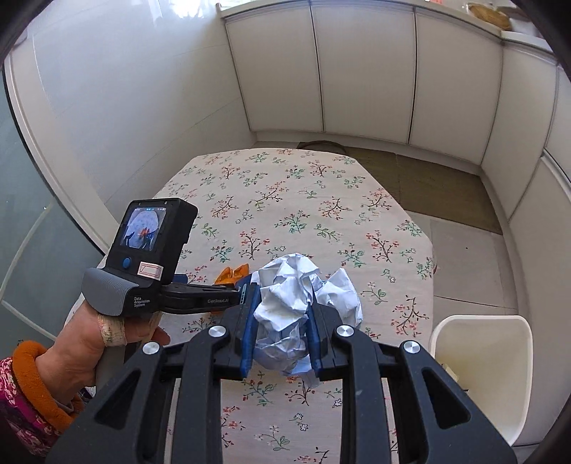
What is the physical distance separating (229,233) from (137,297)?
247mm

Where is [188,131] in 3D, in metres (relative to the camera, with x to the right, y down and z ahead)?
(-0.350, -0.395, 0.709)

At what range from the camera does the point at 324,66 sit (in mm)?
688

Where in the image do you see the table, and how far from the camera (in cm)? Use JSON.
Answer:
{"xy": [321, 200], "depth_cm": 38.4}

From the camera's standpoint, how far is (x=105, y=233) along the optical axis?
15.63 inches

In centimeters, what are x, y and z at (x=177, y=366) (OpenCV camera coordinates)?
(-3.6, 4.6, 6.1)

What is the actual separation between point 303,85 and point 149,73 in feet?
2.063

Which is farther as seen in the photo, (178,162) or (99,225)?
(178,162)

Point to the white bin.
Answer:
[482,375]

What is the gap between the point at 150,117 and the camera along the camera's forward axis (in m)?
0.537

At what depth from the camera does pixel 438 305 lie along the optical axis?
0.457m

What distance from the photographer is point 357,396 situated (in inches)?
1.79

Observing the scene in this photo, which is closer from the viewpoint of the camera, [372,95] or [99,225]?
[99,225]

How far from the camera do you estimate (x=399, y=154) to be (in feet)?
2.914

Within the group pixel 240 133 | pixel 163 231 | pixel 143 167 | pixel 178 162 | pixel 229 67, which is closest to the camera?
pixel 163 231

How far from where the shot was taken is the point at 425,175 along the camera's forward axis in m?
0.791

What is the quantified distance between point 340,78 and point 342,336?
0.957 metres

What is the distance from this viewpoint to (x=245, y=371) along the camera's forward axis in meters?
0.065

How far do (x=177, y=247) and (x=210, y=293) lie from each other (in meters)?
0.051
